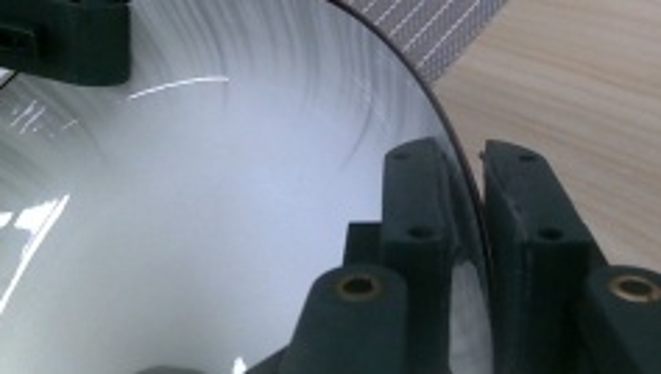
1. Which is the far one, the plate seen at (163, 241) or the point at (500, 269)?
the plate seen at (163, 241)
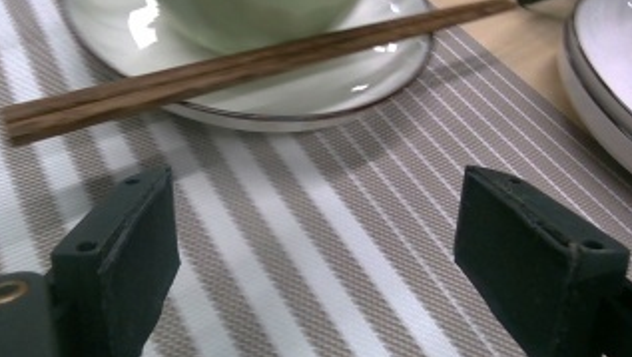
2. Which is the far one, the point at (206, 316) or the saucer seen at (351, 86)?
the saucer seen at (351, 86)
